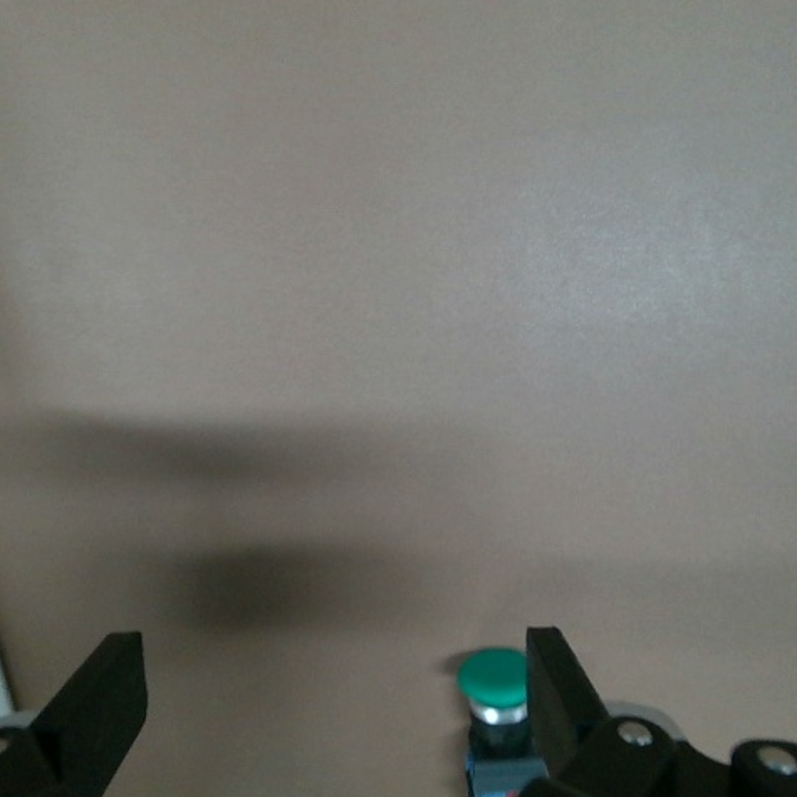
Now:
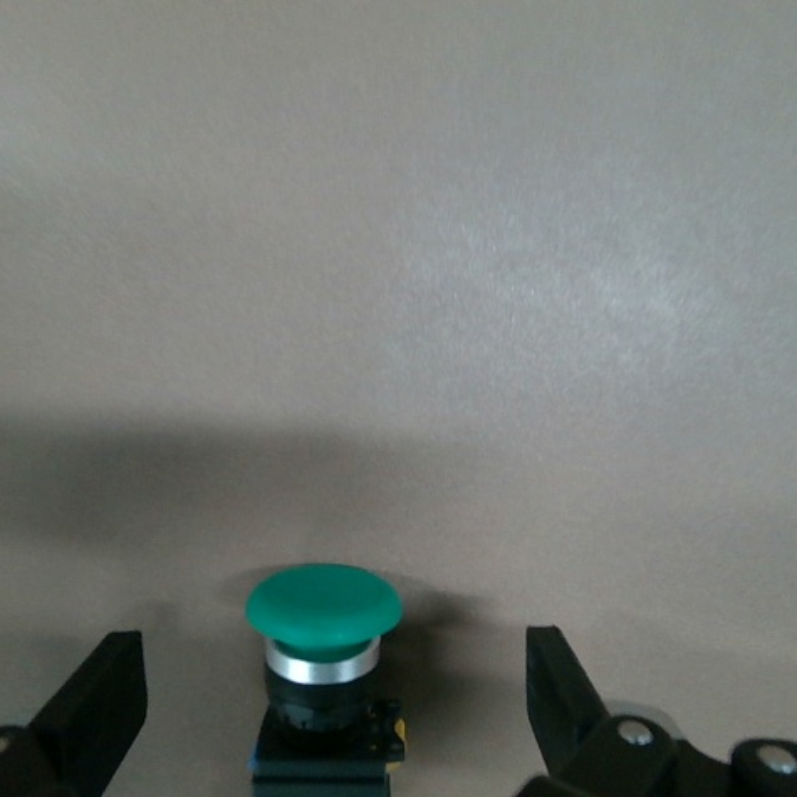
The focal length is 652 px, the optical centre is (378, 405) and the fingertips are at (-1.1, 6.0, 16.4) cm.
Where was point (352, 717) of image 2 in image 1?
[522, 738]
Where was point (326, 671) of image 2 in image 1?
[507, 715]
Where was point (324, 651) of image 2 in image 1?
[505, 705]
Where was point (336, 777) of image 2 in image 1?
[515, 769]
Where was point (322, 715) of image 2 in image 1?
[508, 739]
